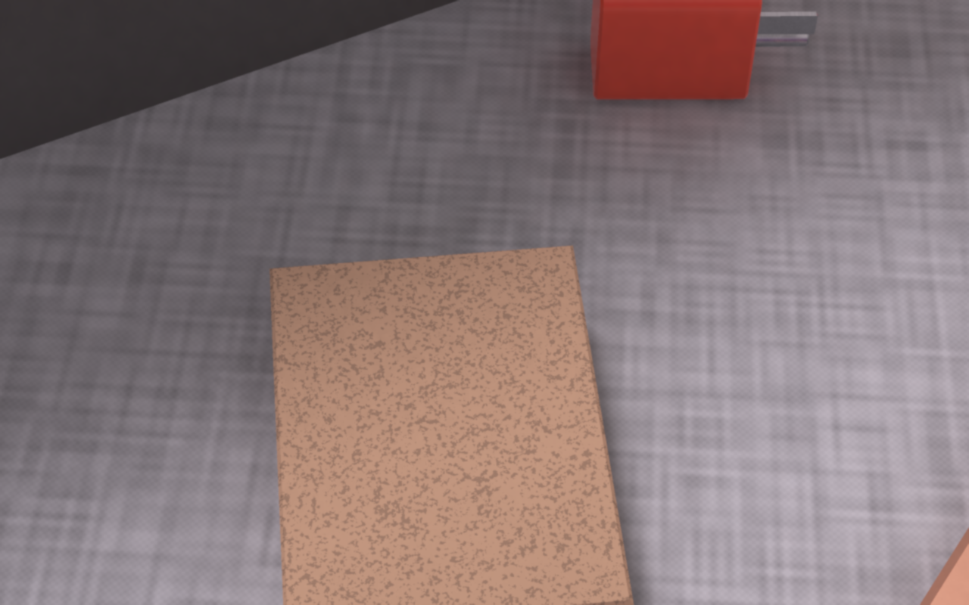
1. Estimate the real-world distance between the point at (546, 520) and the plug at (685, 46).
146 millimeters
2. Tell me how far it is between the point at (553, 529) and the point at (946, 579).
83 millimeters
3. Between the point at (123, 112) and the point at (844, 469), what's the distance?
205 millimeters
4. Find which of the point at (834, 13) and the point at (844, 469) lies farther from the camera.
the point at (834, 13)
